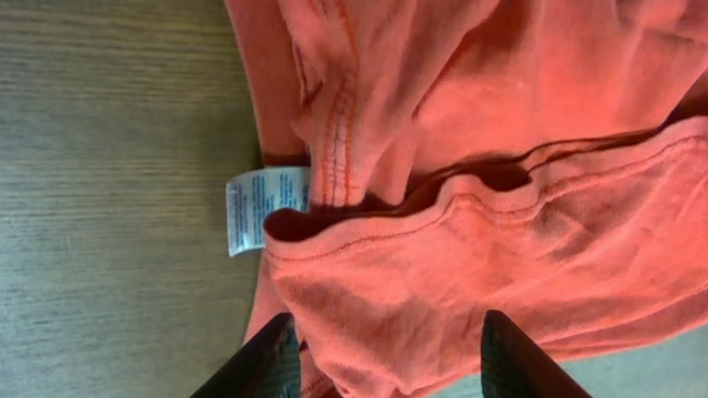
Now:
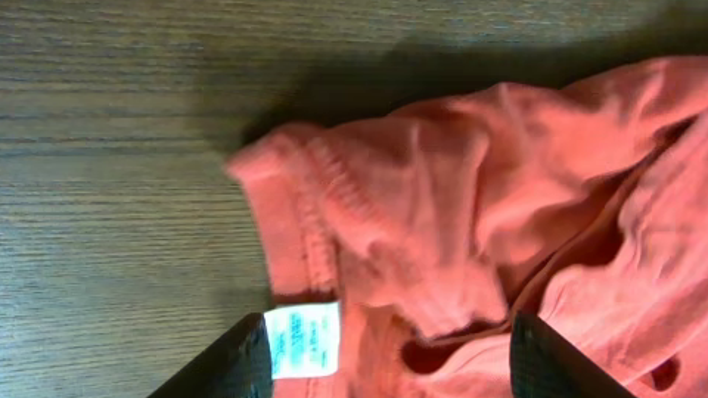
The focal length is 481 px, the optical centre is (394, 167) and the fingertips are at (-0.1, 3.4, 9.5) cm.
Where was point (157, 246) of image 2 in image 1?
[140, 84]
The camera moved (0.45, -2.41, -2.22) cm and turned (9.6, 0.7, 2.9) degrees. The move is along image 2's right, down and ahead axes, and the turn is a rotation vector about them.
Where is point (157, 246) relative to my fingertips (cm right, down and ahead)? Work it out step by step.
Same point in image 1: (140, 84)
Lens distortion: small
Without the rotation = (140, 84) rotated by (-9.6, -0.7, -2.9) degrees = (134, 178)
Disparity in y = 178 − 246 = -68 px
Pixels from centre = 178 − 167 = 11 px
Depth = (focal length × move down − pixels from centre × move ahead) ÷ disparity = (481 × (-2.41) − 11 × (-2.22)) ÷ (-68) = (-1159.21 − (-24.42)) ÷ (-68) = -1134.79 ÷ (-68) = 16.7 cm
Right of the camera = (x − centre x) × depth ÷ focal length = (157 − 394) × 16.7 ÷ 481 = -8.2 cm
Down from the camera = (y − centre y) × depth ÷ focal length = (246 − 167) × 16.7 ÷ 481 = 2.7 cm
Offset = (right, down, depth) − fingertips = (-8.2, 2.7, 16.7) − (-0.1, 3.4, 9.5) = (-8.1, -0.7, 7.2) cm
Between the fingers? no
